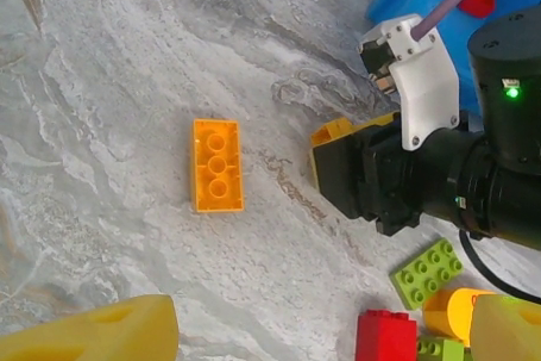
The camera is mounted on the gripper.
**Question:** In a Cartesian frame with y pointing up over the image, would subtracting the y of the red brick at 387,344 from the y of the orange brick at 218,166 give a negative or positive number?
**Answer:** positive

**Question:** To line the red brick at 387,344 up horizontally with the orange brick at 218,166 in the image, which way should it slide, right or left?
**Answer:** left

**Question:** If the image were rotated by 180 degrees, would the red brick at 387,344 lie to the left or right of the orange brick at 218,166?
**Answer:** left

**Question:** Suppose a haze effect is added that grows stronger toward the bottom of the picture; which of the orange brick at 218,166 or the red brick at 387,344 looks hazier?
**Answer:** the red brick

